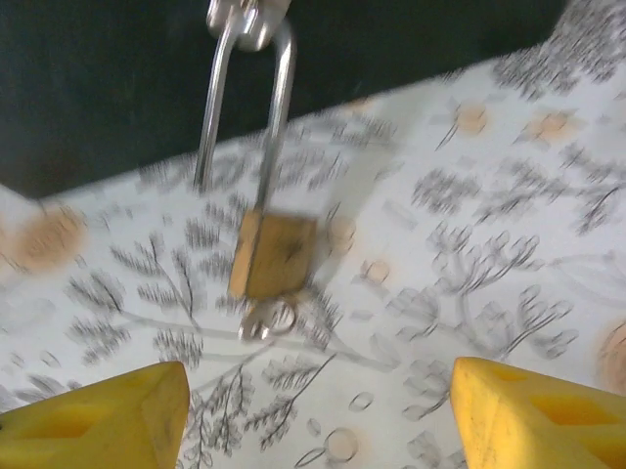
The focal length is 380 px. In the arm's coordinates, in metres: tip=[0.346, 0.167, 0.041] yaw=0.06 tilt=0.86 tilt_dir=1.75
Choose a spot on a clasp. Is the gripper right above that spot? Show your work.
Clasp: pixel (245, 18)
Going straight down, the gripper lands at: (333, 384)
Offset right in the picture ≈ -0.014 m
Offset up in the picture ≈ 0.092 m
Picture right, in the arm's axes = (cos(yaw), sin(yaw)) = (cos(0.06), sin(0.06)) = (0.998, 0.060)
Picture up, in the arm's axes = (-sin(yaw), cos(yaw)) = (-0.060, 0.998)
Move = offset right × picture right + offset up × picture up = -0.014 × (0.998, 0.060) + 0.092 × (-0.060, 0.998) = (-0.019, 0.091) m
Goal = tip + move = (0.346, 0.167) + (-0.019, 0.091) = (0.327, 0.258) m
Distance to move = √((-0.019)² + 0.091²) = 0.093 m
Lined up (within 0.02 m)? 0.093 ≥ 0.02, so no
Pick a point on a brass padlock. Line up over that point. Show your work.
Brass padlock: pixel (273, 254)
Going straight down, the gripper lands at: (333, 384)
Offset right in the picture ≈ -0.013 m
Offset up in the picture ≈ 0.034 m
Picture right, in the arm's axes = (cos(yaw), sin(yaw)) = (cos(0.06), sin(0.06)) = (0.998, 0.060)
Picture up, in the arm's axes = (-sin(yaw), cos(yaw)) = (-0.060, 0.998)
Move = offset right × picture right + offset up × picture up = -0.013 × (0.998, 0.060) + 0.034 × (-0.060, 0.998) = (-0.015, 0.033) m
Goal = tip + move = (0.346, 0.167) + (-0.015, 0.033) = (0.331, 0.200) m
Distance to move = √((-0.015)² + 0.033²) = 0.036 m
Lined up already (within 0.02 m)? 0.036 ≥ 0.02, so no
